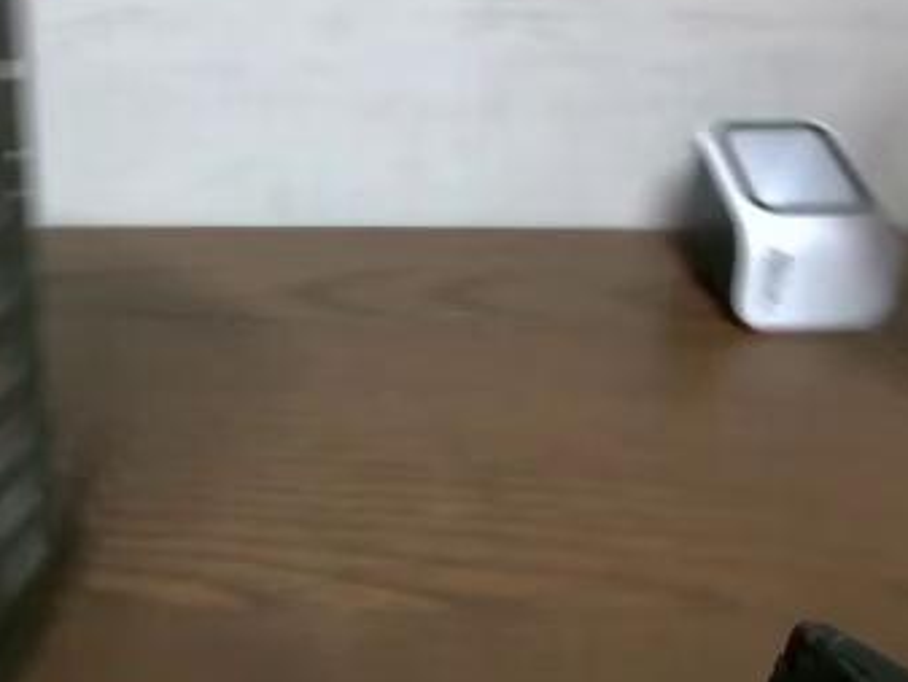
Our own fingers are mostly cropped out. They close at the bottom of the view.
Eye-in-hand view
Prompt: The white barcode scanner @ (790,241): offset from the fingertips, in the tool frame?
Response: Right 224 millimeters / down 76 millimeters / forward 377 millimeters

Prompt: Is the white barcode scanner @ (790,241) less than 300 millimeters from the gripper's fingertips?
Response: Nope

